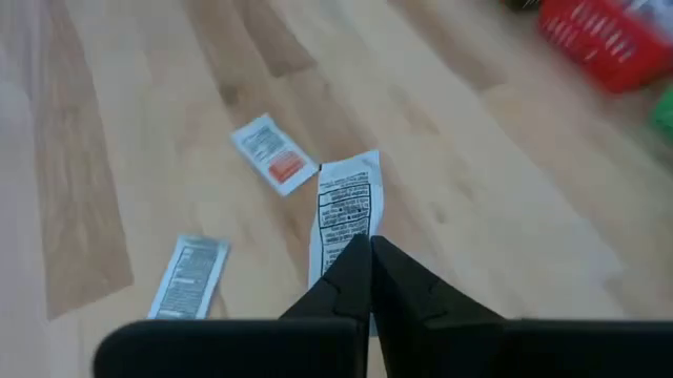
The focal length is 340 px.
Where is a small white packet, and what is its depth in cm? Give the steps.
Pixel: (267, 147)
Endpoints: (258, 168), (289, 137)
Span in the image = √((289 - 258)² + (168 - 137)²) = 44 px
Actual span ≈ 3.1 cm
Depth = focal length × actual span / span in the image = 340 × 3.1 / 44 = 24.0 cm
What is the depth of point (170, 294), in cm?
19.2
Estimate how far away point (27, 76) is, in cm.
27.7
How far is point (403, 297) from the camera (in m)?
0.07
